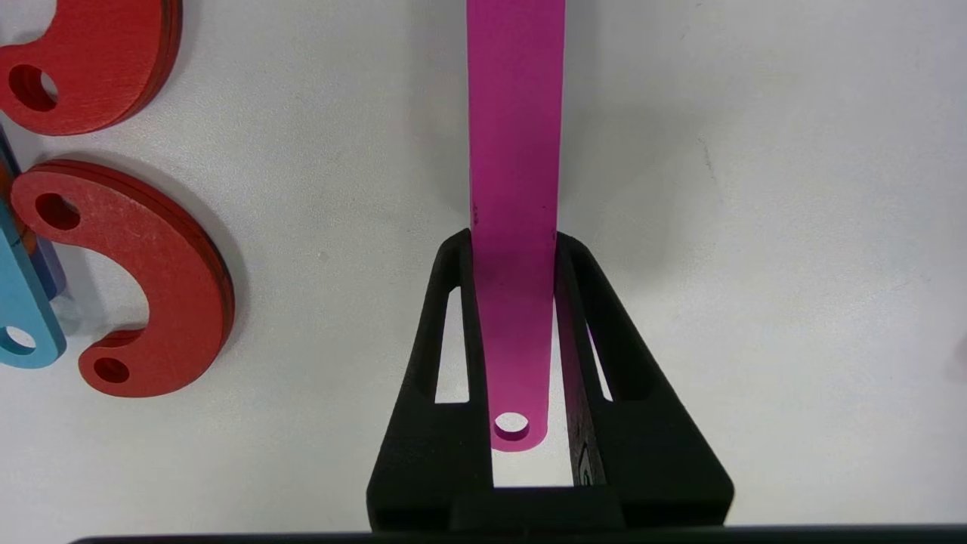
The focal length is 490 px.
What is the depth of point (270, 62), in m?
0.111
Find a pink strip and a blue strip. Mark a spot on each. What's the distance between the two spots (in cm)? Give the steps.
Pink strip: at (516, 152), depth ≈ 10.1 cm
Blue strip: at (23, 317), depth ≈ 12.9 cm
Difference across the image ≈ 13.4 cm
Depth difference = 12.9 - 10.1 = 2.8 cm
Total distance = √(difference across the image² + depth difference²) = √(13.4² + 2.8²) = 13.7 cm
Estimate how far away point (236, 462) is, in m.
0.172
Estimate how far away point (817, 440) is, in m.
0.172
